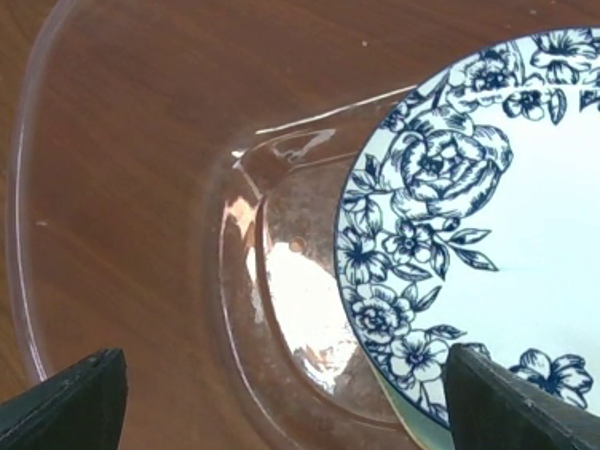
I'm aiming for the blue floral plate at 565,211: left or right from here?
The blue floral plate at 565,211? right.
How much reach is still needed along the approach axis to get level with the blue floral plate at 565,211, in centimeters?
Approximately 13.7 cm.
